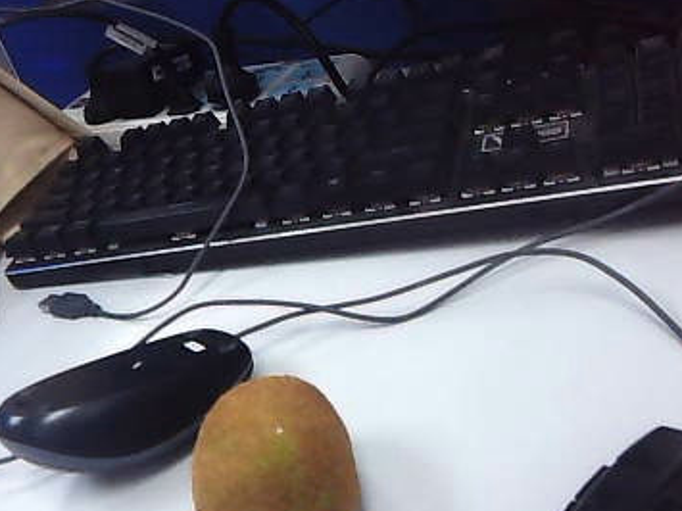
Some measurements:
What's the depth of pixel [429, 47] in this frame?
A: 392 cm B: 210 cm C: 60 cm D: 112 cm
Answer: C
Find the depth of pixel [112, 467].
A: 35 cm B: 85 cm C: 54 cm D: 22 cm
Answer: A
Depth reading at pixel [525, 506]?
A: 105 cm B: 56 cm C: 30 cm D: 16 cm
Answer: C
